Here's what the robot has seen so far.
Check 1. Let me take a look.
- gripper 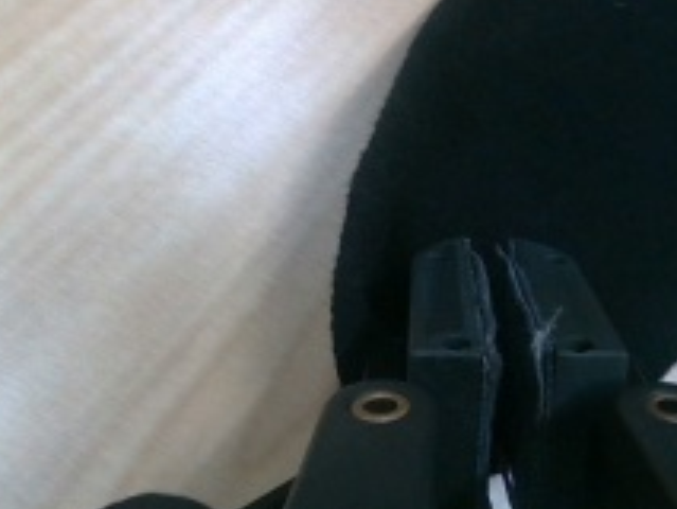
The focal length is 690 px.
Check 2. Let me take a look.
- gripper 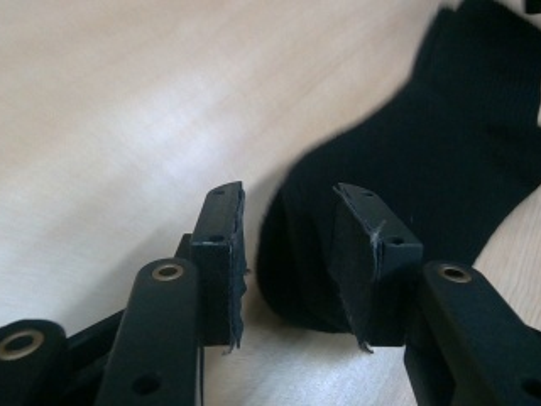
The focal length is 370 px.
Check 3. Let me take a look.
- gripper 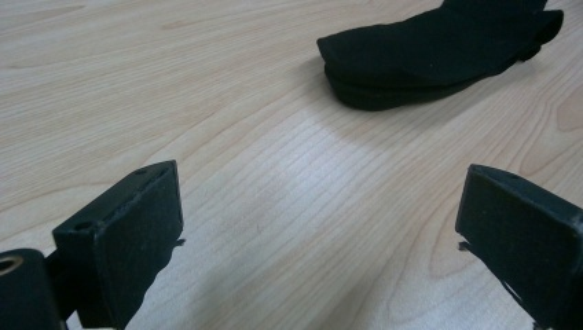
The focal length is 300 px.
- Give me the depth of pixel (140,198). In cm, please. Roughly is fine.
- I'd estimate 7 centimetres.
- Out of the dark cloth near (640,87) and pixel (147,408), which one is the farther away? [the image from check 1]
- I think the dark cloth near (640,87).
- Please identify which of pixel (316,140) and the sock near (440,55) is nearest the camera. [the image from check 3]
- Looks like pixel (316,140).
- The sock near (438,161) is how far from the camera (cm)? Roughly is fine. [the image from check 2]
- 20 centimetres.
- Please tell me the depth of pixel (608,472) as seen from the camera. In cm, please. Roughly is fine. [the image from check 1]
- The camera is 7 centimetres from pixel (608,472).
